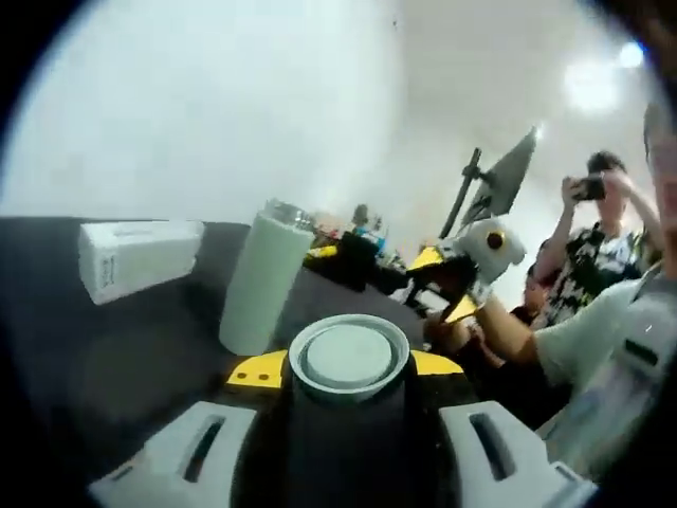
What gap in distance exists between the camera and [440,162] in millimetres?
2102

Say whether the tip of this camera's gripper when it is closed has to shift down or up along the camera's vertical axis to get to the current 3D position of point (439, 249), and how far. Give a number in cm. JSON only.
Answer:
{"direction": "up", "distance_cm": 5.6}

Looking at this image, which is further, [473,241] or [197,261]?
[197,261]

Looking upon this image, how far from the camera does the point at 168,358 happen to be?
0.142 meters

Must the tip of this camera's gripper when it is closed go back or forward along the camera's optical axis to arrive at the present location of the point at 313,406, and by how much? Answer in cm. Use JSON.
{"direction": "forward", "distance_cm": 5.6}

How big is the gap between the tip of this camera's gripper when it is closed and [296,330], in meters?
0.199

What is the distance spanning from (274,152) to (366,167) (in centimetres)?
112.6

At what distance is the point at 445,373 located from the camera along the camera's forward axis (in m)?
0.080

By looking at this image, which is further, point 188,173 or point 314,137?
point 314,137

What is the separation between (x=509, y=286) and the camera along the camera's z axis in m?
2.066

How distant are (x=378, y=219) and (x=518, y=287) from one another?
6.181ft

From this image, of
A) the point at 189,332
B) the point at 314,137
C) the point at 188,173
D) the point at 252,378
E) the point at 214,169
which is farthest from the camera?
the point at 314,137

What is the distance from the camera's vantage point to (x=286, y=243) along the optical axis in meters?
0.182

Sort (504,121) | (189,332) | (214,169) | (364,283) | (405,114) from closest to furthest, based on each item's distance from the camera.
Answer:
(189,332)
(214,169)
(364,283)
(504,121)
(405,114)

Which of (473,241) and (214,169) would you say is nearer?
(473,241)

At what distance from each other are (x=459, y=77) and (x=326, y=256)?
1976 millimetres

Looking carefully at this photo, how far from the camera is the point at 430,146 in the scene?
2.093 metres

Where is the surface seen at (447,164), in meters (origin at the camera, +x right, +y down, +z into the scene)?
(1.120, -0.953, 2.086)

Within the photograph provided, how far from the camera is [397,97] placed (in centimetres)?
153.2

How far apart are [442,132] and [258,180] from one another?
7.136 ft

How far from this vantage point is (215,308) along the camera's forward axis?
10.07 inches

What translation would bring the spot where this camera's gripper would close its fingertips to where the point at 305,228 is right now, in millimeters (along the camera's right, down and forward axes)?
(-30, -73, 68)

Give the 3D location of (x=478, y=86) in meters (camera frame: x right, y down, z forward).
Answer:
(1.176, -1.454, 1.273)

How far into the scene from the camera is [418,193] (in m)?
2.210

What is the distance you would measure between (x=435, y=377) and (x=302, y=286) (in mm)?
420

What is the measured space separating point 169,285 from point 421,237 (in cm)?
229.4

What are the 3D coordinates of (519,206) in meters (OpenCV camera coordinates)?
(2.014, -0.534, 1.941)
